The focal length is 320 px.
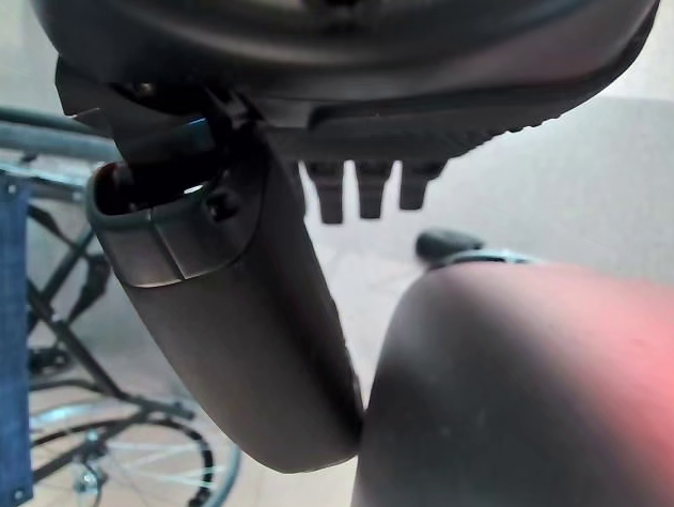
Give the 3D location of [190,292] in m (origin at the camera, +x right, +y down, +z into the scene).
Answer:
(-0.029, 0.008, 0.065)

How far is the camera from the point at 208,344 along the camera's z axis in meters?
0.071

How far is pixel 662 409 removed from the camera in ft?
0.199

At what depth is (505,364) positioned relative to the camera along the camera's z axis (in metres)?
0.064

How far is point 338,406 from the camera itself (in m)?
0.089

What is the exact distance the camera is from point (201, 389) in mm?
79

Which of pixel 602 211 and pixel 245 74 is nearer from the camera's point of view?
pixel 245 74

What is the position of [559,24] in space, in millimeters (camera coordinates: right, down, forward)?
(32, -32, 47)

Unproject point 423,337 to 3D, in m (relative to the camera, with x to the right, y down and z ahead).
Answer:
(0.022, 0.022, 0.082)

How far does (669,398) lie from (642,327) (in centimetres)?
2.4

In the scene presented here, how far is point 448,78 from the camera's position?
0.172 feet

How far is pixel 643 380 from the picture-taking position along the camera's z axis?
0.067 meters

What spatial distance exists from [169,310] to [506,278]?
0.081 meters

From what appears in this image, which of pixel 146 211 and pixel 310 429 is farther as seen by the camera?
pixel 310 429

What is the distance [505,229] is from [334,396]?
0.539 meters

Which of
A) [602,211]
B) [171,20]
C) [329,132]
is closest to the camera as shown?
[171,20]

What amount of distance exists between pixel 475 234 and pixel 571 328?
513 mm

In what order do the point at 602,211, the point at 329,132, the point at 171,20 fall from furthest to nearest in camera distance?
1. the point at 602,211
2. the point at 329,132
3. the point at 171,20

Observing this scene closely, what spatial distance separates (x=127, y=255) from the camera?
0.208 ft

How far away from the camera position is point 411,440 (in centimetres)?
6.7

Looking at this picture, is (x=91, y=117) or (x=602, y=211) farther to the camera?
(x=602, y=211)
